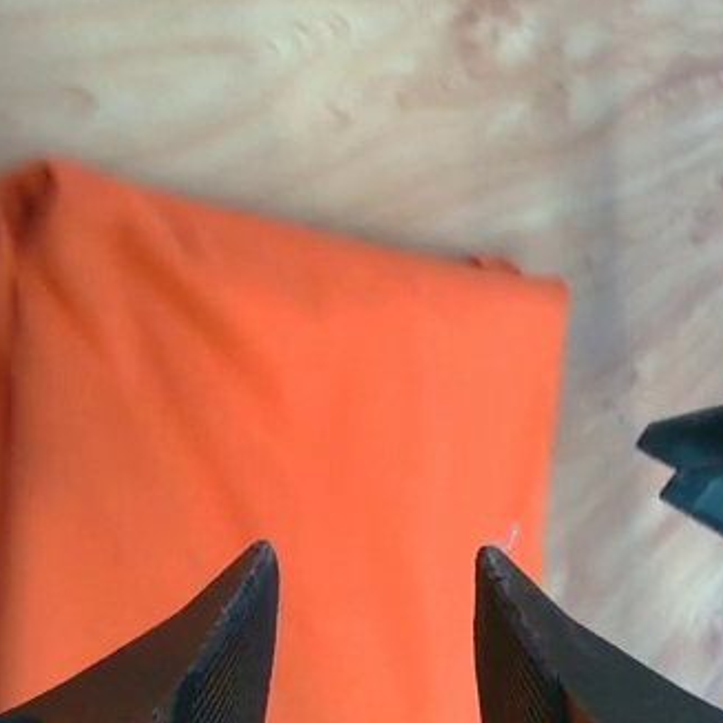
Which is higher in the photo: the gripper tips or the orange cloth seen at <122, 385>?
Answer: The orange cloth seen at <122, 385>.
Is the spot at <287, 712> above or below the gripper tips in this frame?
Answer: Below.
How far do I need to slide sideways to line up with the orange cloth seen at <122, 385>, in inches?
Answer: Left: 2.3 in.
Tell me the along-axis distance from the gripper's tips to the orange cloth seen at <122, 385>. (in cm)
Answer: Roughly 5.9 cm.
